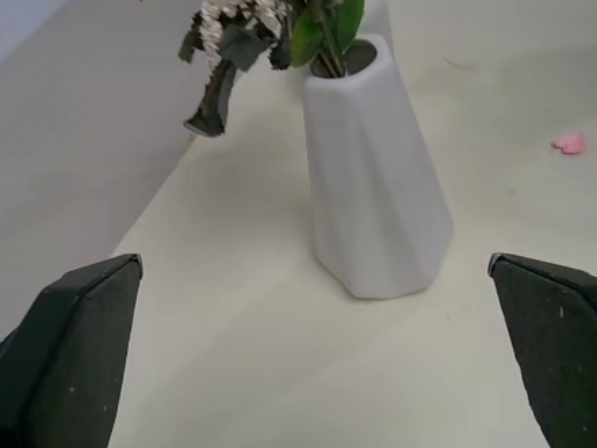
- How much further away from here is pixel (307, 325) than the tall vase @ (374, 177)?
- approximately 7 cm
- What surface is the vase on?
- A plain white surface.
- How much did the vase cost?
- Can't tell from the photo.
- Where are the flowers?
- The flowers are in the white vase.
